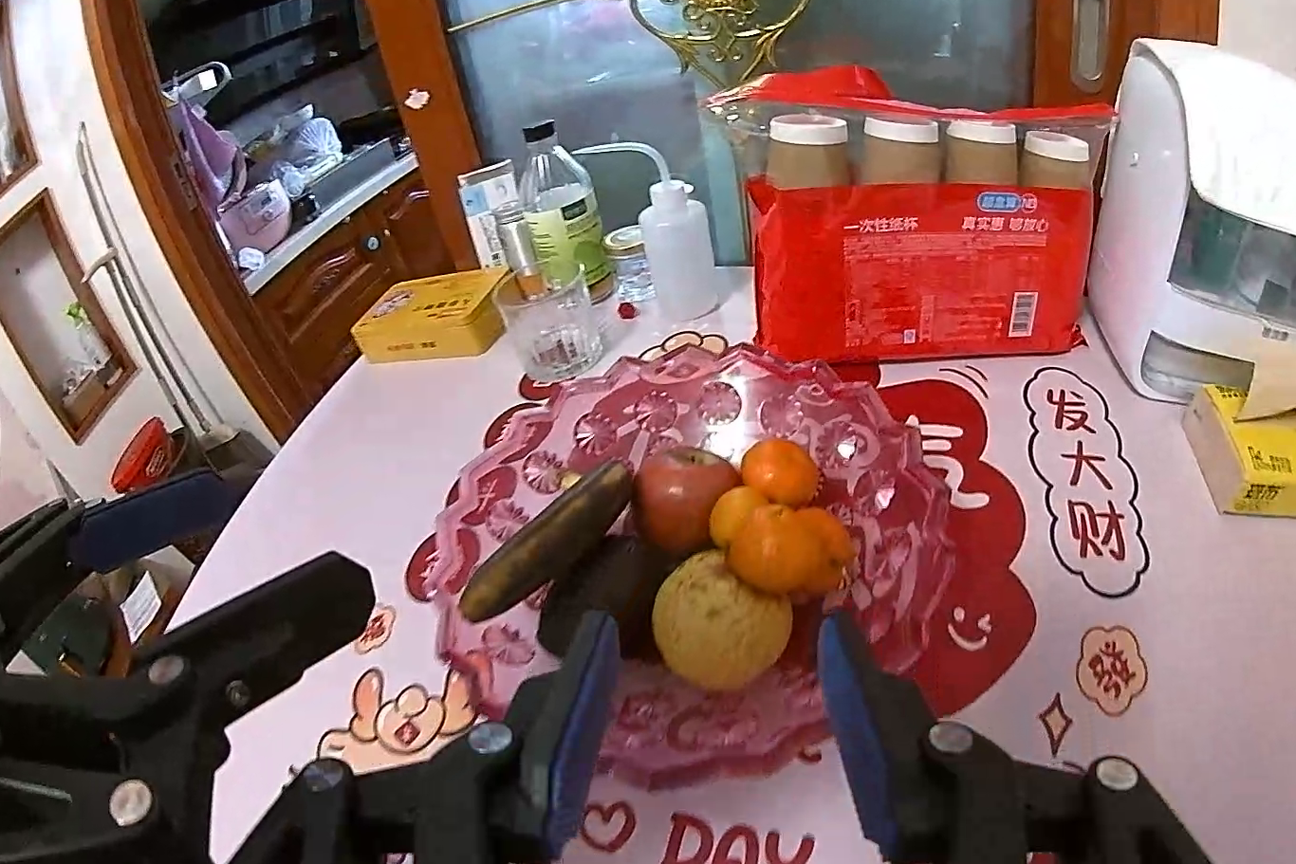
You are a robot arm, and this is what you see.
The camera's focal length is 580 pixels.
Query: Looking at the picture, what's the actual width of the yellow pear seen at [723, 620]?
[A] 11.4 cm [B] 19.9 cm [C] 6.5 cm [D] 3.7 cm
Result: C
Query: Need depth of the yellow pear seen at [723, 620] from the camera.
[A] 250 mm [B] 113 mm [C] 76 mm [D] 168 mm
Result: A
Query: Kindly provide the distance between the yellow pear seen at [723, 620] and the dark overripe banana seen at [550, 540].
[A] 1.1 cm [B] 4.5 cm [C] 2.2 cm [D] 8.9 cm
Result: D
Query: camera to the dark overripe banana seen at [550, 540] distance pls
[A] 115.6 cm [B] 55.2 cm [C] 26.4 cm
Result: C
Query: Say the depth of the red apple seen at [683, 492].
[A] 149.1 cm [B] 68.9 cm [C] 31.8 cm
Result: C
